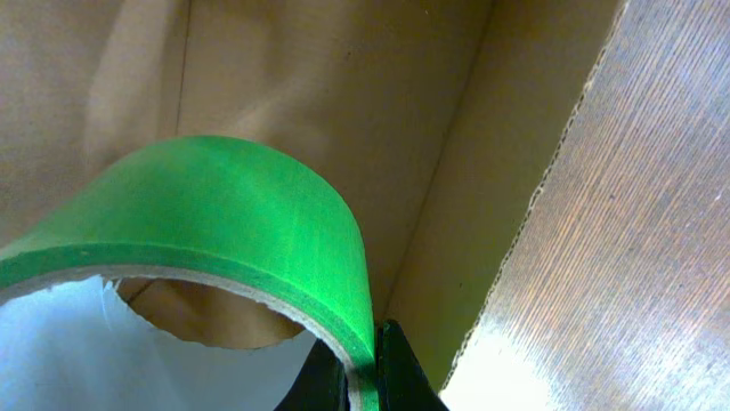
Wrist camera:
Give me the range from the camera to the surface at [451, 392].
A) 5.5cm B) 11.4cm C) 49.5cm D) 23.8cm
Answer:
D
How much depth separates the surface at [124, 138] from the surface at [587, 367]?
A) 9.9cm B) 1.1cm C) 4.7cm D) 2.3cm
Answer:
C
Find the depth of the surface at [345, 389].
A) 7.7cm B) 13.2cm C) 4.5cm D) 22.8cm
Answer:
A
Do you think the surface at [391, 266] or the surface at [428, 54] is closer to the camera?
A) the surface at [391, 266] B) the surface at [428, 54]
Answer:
B
